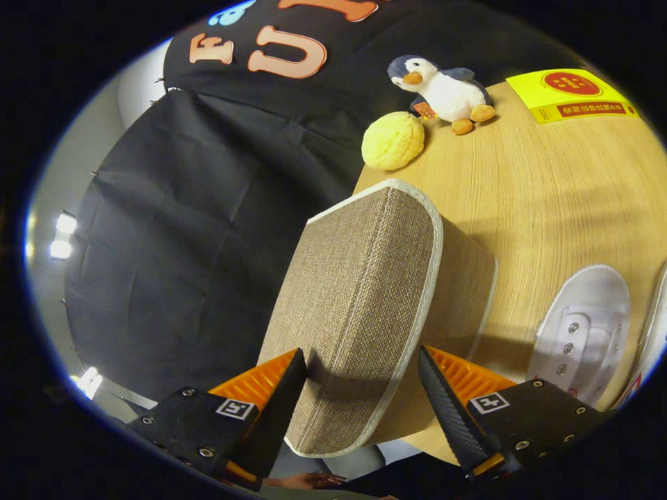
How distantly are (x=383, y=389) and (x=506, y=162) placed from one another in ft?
1.19

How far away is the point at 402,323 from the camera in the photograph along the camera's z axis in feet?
0.44

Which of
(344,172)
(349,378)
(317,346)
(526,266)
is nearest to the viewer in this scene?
(349,378)

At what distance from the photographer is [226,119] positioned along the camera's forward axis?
850 millimetres

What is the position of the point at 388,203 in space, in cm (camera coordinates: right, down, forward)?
(3.5, -3.5, 14.5)

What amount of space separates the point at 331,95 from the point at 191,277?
101.8cm

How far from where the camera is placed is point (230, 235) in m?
0.91

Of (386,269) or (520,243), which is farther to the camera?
(520,243)

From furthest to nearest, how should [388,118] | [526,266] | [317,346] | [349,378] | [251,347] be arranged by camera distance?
[251,347], [388,118], [526,266], [317,346], [349,378]

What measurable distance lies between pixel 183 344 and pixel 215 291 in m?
0.35

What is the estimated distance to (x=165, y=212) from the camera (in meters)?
0.79

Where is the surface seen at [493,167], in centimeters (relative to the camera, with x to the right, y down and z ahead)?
(23.7, -14.8, 26.2)

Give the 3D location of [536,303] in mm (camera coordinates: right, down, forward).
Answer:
(199, 60, 154)

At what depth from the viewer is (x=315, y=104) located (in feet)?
2.57

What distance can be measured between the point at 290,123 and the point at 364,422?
1133 mm

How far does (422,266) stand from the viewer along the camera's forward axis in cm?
14.5

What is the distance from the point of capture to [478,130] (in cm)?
30.8

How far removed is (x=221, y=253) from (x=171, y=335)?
1.669ft

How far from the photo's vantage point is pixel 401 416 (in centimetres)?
14.2

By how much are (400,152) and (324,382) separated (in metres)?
0.47

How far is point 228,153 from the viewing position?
2.924 feet

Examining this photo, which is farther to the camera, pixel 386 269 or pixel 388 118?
pixel 388 118

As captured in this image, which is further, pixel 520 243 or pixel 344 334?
pixel 520 243
